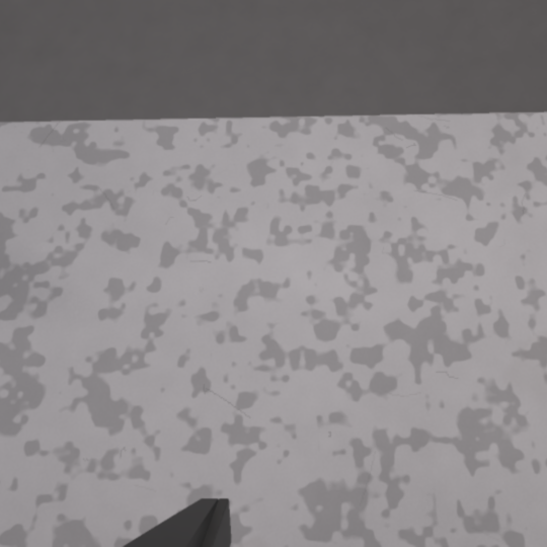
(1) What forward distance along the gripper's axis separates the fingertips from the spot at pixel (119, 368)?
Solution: 3.2 inches.
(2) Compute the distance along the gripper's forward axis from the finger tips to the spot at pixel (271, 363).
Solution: 3.3 inches.
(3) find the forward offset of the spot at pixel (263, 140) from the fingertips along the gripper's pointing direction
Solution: 5.2 inches.
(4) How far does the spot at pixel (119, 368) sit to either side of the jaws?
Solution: 3.8 inches left.
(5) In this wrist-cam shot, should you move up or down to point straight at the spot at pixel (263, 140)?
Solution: Up.
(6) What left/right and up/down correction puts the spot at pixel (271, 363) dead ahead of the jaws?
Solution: 1.5 inches left / 0.1 inches up.
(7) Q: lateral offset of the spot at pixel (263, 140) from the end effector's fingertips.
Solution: 1.8 inches left.
